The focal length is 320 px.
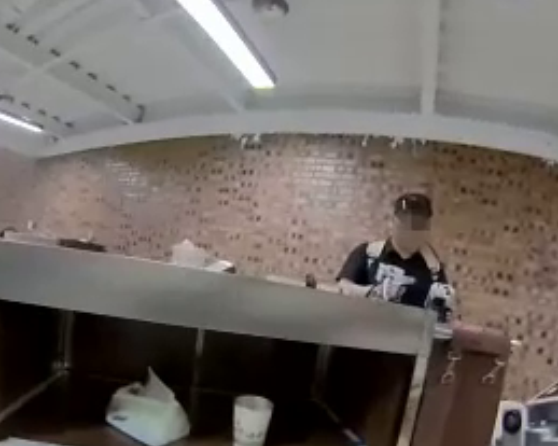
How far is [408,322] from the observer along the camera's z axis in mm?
474

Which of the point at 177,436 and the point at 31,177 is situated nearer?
the point at 177,436

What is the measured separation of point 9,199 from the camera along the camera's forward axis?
11.950 ft

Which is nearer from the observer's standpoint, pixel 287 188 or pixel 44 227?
pixel 287 188

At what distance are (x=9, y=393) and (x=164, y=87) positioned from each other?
10.114ft

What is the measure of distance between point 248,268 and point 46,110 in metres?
3.09

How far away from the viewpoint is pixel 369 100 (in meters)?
2.64

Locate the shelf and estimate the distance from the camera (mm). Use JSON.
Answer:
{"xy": [207, 294], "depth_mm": 414}

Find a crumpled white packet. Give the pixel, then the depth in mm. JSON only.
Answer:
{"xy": [147, 414], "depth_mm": 462}

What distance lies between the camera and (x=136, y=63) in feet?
8.84

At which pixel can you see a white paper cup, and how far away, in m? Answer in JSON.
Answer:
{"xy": [253, 419], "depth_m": 0.465}

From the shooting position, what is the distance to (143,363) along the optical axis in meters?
0.73

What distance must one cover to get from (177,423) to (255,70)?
2.13 meters

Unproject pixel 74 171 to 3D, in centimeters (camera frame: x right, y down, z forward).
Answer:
(-236.0, -71.7, 359.8)

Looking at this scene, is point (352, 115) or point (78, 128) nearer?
point (352, 115)

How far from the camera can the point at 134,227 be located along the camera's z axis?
309.8cm

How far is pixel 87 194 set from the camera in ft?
11.24

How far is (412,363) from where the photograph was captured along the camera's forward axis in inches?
18.83

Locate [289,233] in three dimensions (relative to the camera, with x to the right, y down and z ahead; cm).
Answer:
(8.5, 8.1, 260.2)

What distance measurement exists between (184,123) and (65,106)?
1.49m
